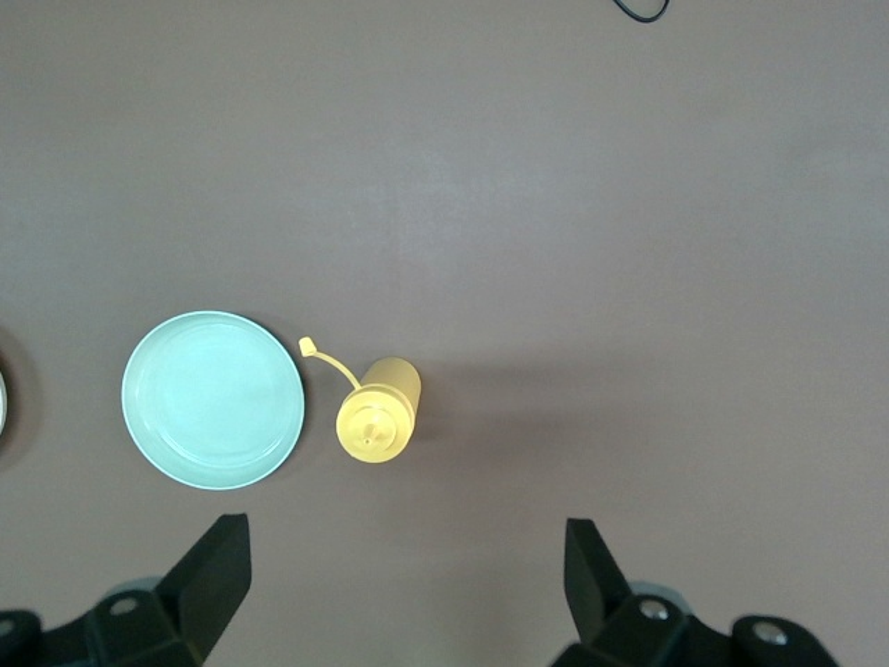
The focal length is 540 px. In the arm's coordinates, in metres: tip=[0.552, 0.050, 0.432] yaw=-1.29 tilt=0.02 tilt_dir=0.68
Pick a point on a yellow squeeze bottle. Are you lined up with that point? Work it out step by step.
Yellow squeeze bottle: at (378, 416)
Spot straight below the gripper: (438, 353)
Error right in the image ≈ -0.046 m
Error up in the image ≈ -0.029 m
Image right, in the arm's axes = (cos(yaw), sin(yaw)) = (cos(-1.29), sin(-1.29)) = (0.277, -0.961)
Image up, in the arm's axes = (-sin(yaw), cos(yaw)) = (0.961, 0.277)
Move = error right × image right + error up × image up = -0.046 × (0.277, -0.961) + (-0.029) × (0.961, 0.277) = (-0.041, 0.036) m
New position = tip + move = (0.552, 0.050) + (-0.041, 0.036) = (0.511, 0.086) m
Length of the move = √((-0.041)² + 0.036²) = 0.055 m
Lined up (within 0.02 m)? 0.055 ≥ 0.02, so no
